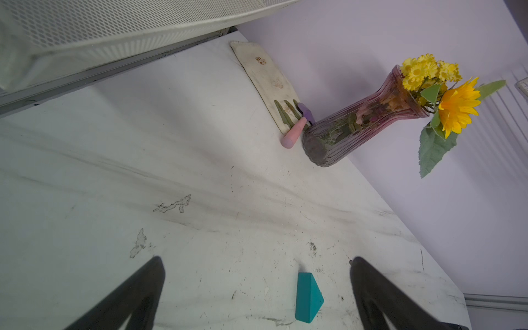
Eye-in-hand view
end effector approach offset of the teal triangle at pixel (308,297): 9.8 centimetres
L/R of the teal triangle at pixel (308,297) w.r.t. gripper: right
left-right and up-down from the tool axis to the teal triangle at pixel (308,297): right: 7.3 centimetres, down: 19.8 centimetres
